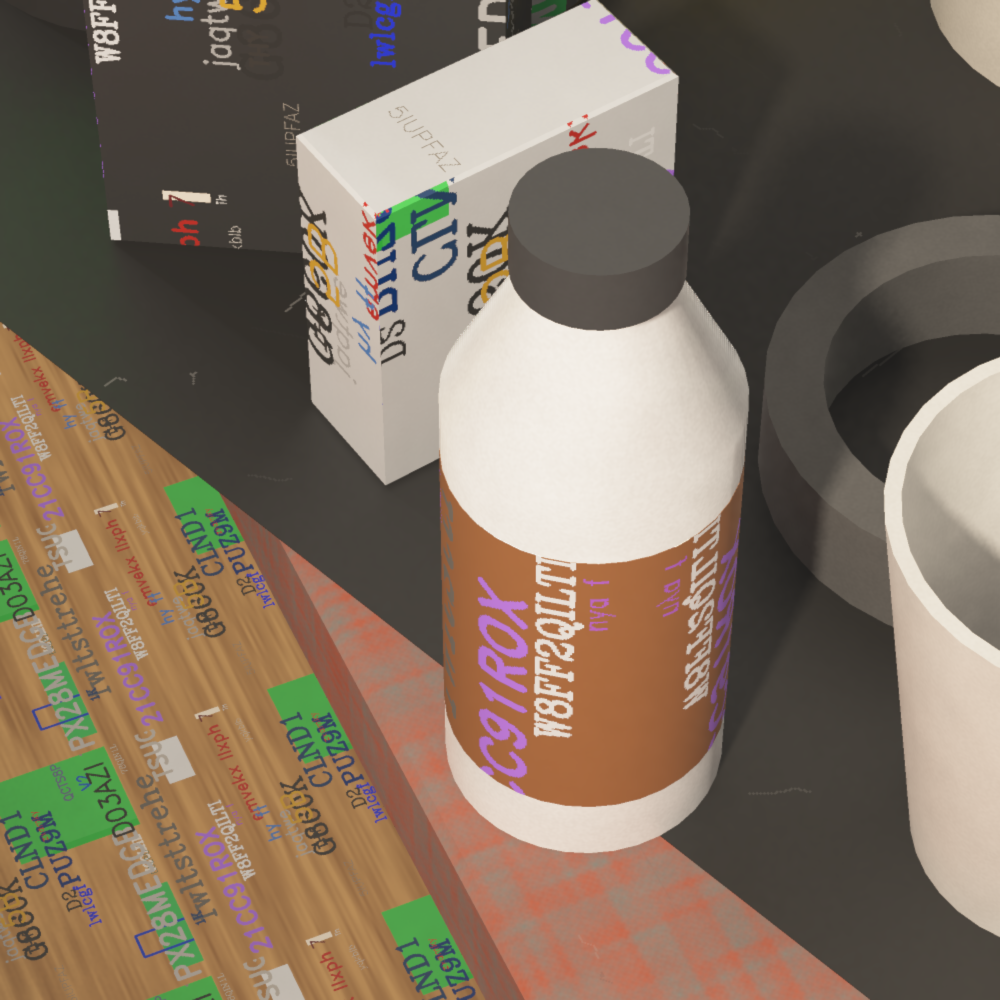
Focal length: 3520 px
The image puts the surface at x=537, y=540 at a depth of 60.5 cm.
Given the surface at x=881, y=638 and the surface at x=627, y=472, the farther one from the lens is the surface at x=881, y=638.
The actual distance between the box located at x=444, y=210 and the bottle located at x=590, y=516 is close to 10.8 cm.
Out of the bottle located at x=590, y=516 and the surface at x=928, y=381, closest to the camera is the bottle located at x=590, y=516.
Out of the box located at x=444, y=210 and the surface at x=579, y=0, closest to the camera is the box located at x=444, y=210.
The estimated depth of the surface at x=104, y=29 from the camera is 73.2 cm.
